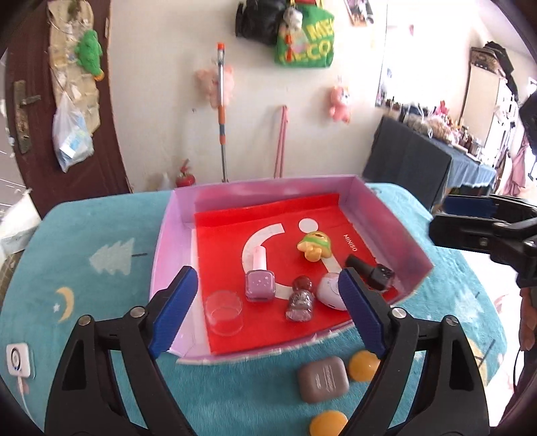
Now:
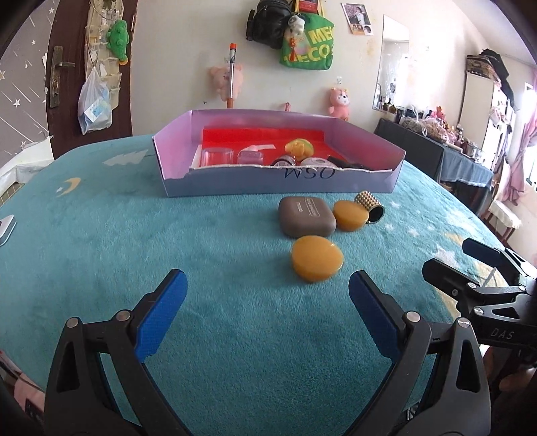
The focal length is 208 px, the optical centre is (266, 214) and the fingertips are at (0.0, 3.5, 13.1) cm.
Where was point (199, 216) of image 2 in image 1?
[223, 384]
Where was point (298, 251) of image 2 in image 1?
[316, 428]
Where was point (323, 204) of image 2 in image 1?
[339, 370]
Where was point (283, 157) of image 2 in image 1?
[298, 294]
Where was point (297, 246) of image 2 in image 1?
[315, 424]
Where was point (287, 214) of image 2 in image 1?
[307, 391]
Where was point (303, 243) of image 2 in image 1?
[320, 422]
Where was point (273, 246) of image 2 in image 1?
[294, 412]
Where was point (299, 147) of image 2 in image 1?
[315, 254]
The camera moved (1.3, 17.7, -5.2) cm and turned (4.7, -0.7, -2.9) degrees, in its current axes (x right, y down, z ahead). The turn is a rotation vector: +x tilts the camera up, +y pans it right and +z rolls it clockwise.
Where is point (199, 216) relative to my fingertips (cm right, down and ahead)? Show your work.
Match in image 1: (223, 384)
Lens distortion: too large to triangulate
Depth by eye ≈ 18.7 cm
Right of the camera ≈ -6.2 cm
Down from the camera ≈ 0.2 cm
From the fingertips = (right, down, depth) - fingertips = (-6.2, 0.2, 18.7) - (0.0, 3.5, 13.1) = (-6.2, -3.3, 5.6) cm
Between the fingers? no
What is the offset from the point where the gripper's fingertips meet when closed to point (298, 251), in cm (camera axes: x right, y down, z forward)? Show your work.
Match in image 1: (316, 428)
Lens distortion: too large to triangulate
Depth by eye ≈ 13.8 cm
Right of the camera = (x - centre x) × depth / focal length = (298 - 266) × 13.8 / 208 = 2.1 cm
Down from the camera = (y - centre y) × depth / focal length = (251 - 214) × 13.8 / 208 = 2.5 cm
From the fingertips = (right, down, depth) - fingertips = (2.1, 2.5, 13.8) - (0.0, 3.5, 13.1) = (2.1, -1.0, 0.7) cm
Between the fingers? maybe
